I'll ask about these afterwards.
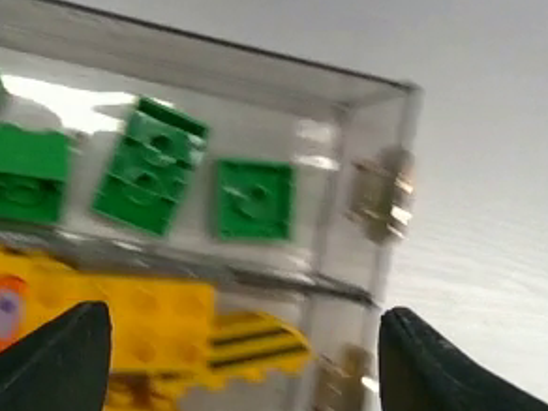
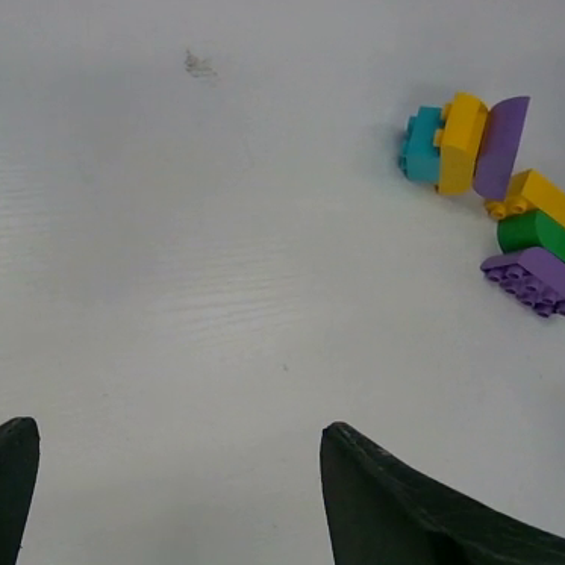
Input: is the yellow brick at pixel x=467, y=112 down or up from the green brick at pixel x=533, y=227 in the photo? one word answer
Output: up
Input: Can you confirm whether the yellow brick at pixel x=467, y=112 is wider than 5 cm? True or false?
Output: false
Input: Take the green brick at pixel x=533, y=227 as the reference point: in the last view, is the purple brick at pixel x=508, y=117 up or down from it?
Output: up
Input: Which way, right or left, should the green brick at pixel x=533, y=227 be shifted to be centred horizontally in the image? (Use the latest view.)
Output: left
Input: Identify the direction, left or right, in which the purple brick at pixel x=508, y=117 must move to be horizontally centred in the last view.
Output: left
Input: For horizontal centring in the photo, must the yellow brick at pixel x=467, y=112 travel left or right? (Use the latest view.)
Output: left
